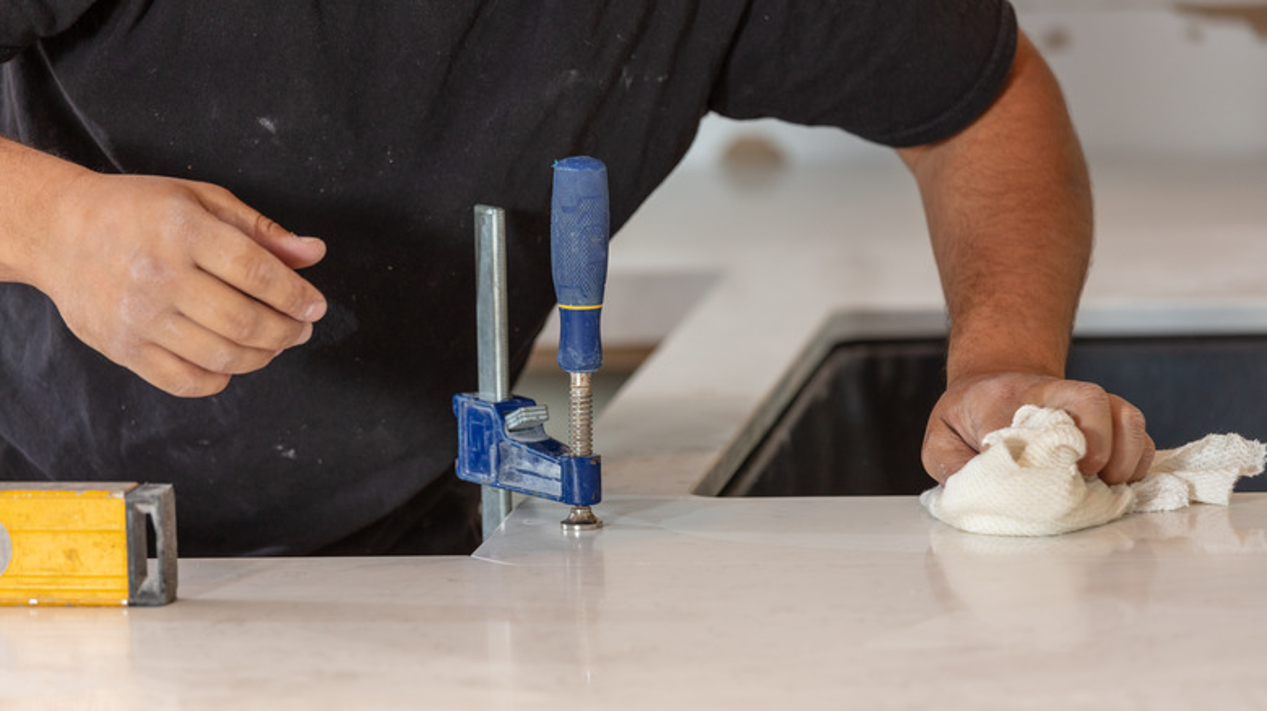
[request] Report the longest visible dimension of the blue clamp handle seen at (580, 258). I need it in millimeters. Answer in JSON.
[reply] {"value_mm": 109}
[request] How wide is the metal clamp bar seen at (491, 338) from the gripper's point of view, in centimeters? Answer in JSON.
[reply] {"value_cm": 1.6}
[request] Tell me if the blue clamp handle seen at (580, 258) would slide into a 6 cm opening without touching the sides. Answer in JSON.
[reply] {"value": true}
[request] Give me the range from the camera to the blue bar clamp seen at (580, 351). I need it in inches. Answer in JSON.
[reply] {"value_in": 43.9}
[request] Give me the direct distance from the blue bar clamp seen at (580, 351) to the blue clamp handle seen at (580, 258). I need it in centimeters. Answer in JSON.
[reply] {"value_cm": 5.1}
